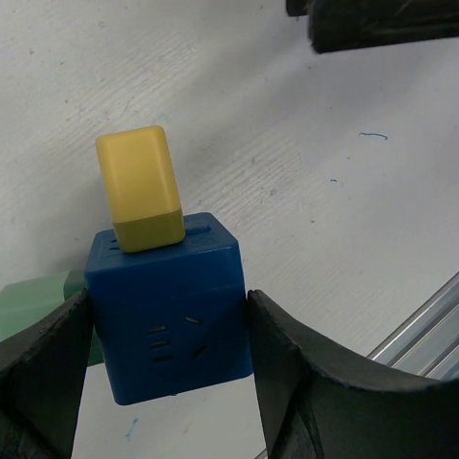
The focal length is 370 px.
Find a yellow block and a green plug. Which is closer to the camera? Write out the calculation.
Yellow block: at (138, 186), depth ≈ 13.3 cm
Green plug: at (34, 301), depth ≈ 15.3 cm
Comparison: 13.3 < 15.3
Closer: yellow block
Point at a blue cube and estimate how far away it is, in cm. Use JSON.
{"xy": [168, 335], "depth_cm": 13.7}
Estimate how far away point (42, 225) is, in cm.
21.4
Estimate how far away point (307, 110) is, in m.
0.247
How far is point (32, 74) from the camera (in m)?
0.204
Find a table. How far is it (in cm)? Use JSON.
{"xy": [340, 191], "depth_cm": 26.0}
